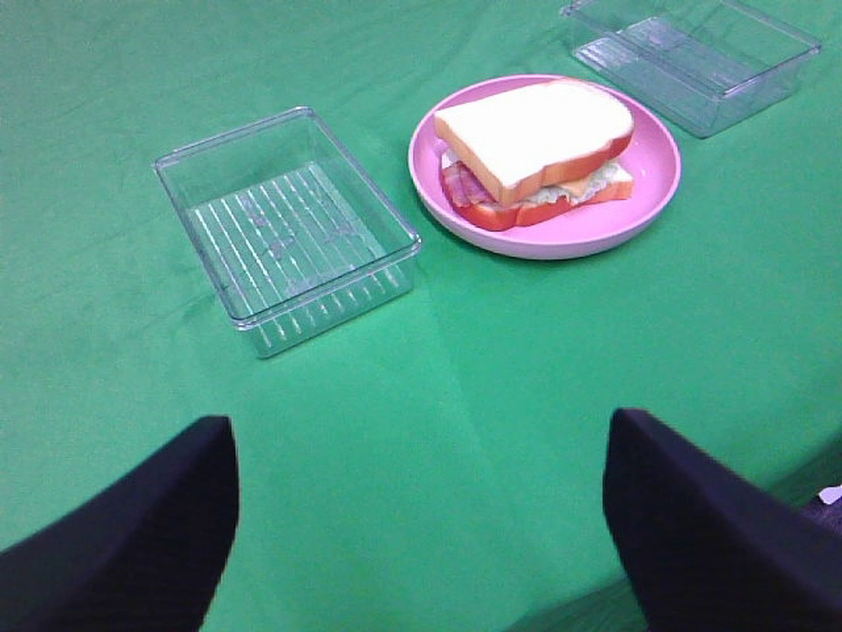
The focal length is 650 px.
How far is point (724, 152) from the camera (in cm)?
55.2
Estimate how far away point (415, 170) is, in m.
0.511
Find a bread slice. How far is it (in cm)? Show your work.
Pixel: (524, 138)
Endpoints: (461, 160), (631, 113)
Size in pixels = sqrt((631 - 461)^2 + (160 - 113)^2) = 176 px
Real size: about 13.6 cm
Depth = focal length * real size / size in pixels = 650 * 13.6 / 176 = 50.2 cm
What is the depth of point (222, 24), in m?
0.733
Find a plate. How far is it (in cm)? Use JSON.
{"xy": [588, 229], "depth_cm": 49.4}
